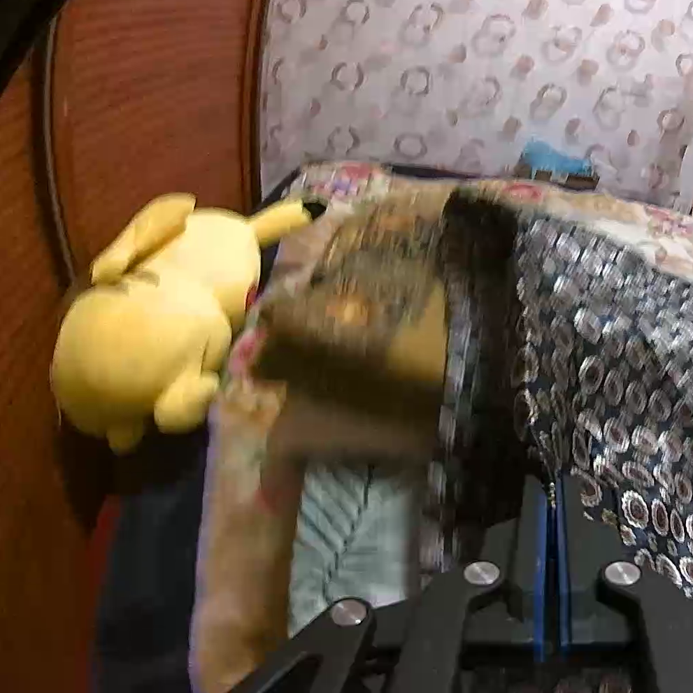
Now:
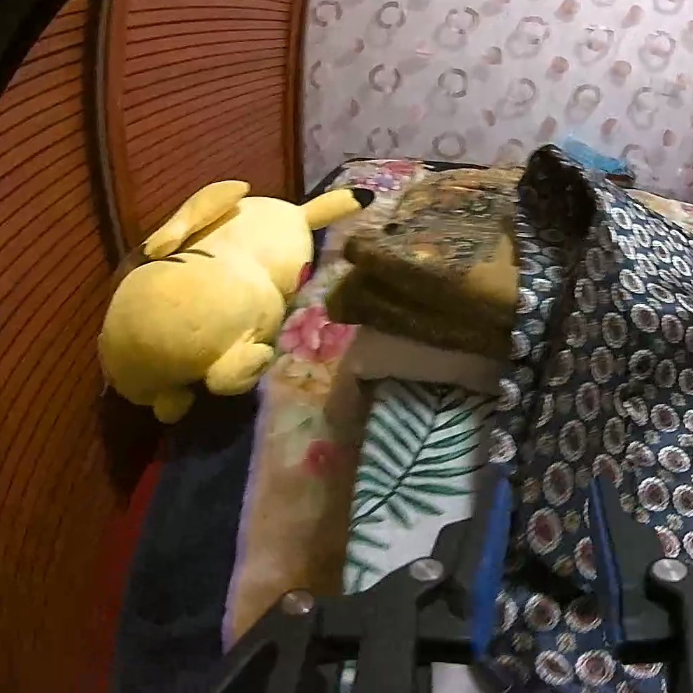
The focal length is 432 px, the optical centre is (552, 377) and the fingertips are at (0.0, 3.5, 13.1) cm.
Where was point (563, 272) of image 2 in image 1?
[495, 325]
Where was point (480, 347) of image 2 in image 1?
[410, 412]
